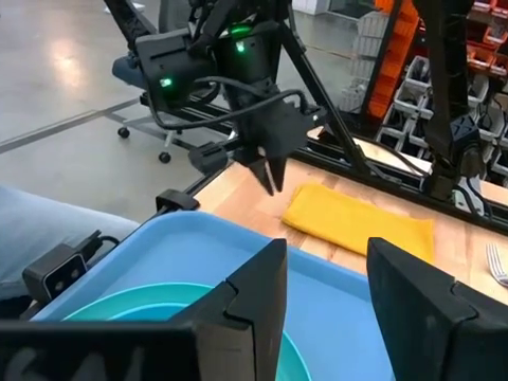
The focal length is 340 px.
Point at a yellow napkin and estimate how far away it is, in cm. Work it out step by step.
Pixel: (325, 213)
Edges: (291, 203), (432, 248)
Size in pixels = √((432 - 291)² + (248 - 203)²) = 148 px
Real size ≈ 22.3 cm
Depth = focal length × real size / size in pixels = 340 × 22.3 / 148 = 51.2 cm
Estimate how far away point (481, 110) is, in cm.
199.8
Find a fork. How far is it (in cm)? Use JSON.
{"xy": [499, 274], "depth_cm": 50.0}
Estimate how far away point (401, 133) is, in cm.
222.1
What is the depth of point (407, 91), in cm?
211.7
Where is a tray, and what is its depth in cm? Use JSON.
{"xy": [188, 248], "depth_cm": 43.8}
